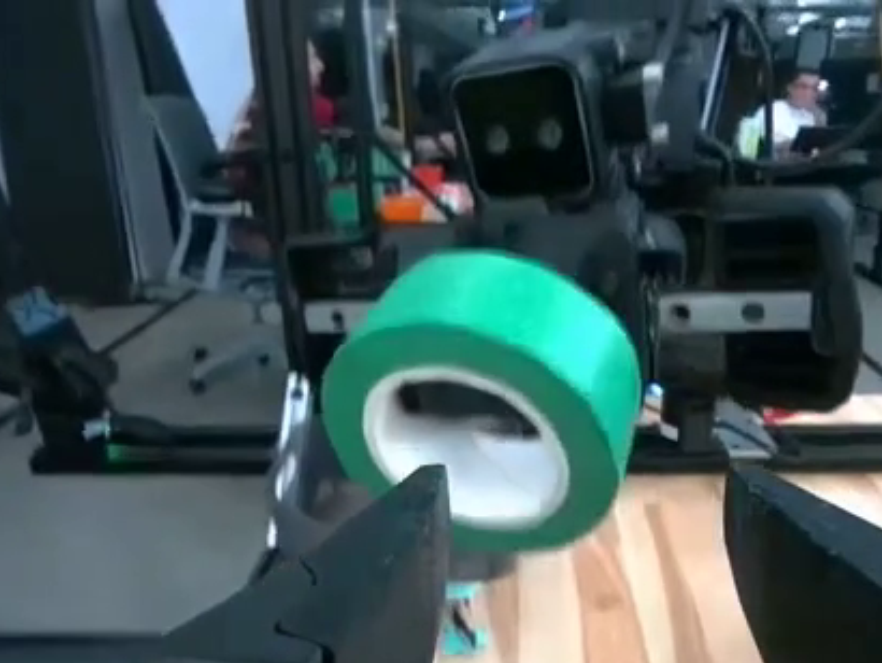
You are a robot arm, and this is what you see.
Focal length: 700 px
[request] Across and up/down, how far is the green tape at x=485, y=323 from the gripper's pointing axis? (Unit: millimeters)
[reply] left by 19, up by 22
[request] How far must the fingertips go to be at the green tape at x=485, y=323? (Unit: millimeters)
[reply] 37
